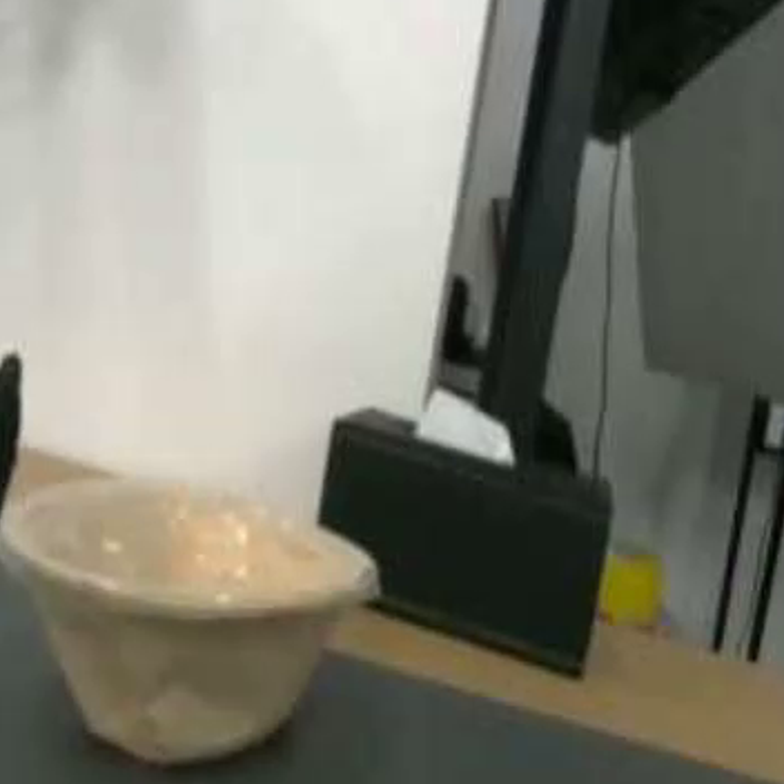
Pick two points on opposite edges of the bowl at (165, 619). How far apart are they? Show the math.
Actual size: about 14.1 cm
Edge pixels: (9, 560), (313, 675)
Size in pixels = sqrt((313 - 9)^2 + (675 - 560)^2) = 325 px
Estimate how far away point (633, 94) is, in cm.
122.5
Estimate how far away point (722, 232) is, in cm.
200.1
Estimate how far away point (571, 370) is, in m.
3.048
